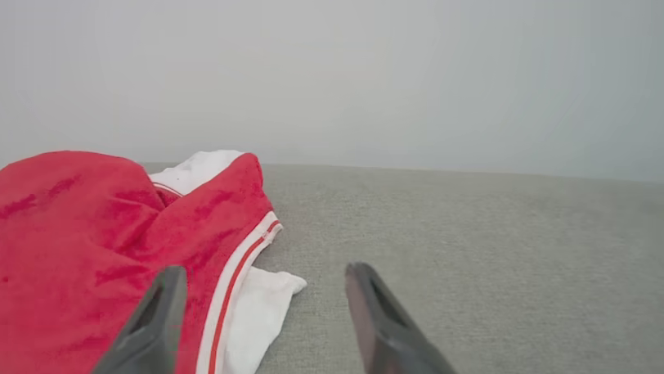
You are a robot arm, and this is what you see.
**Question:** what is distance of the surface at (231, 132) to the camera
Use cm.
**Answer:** Roughly 56.6 centimeters from the viewpoint.

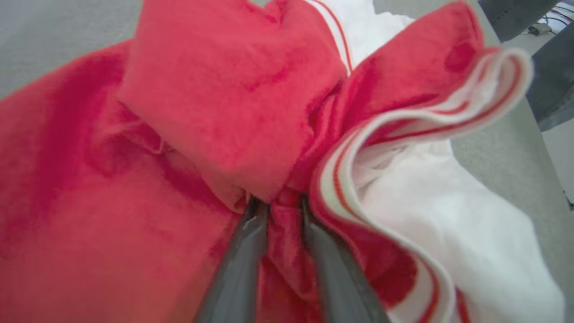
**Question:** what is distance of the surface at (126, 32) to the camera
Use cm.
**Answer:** Roughly 15.6 centimeters from the viewpoint.

